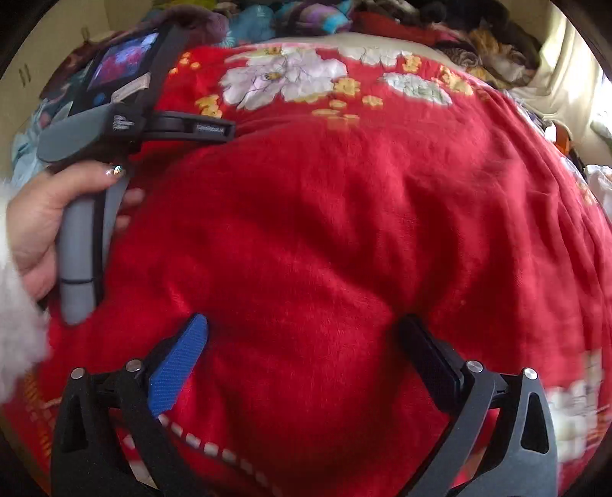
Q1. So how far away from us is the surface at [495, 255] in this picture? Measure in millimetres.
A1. About 97mm from the camera.

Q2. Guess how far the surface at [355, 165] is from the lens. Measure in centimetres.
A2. It's about 12.0cm away.

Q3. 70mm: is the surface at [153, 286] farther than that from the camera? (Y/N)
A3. Y

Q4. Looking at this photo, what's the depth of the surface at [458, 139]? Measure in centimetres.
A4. Depth: 15.8cm.

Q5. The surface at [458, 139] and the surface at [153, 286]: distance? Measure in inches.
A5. About 9.9in.

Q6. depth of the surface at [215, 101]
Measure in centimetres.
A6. Its depth is about 21.6cm.

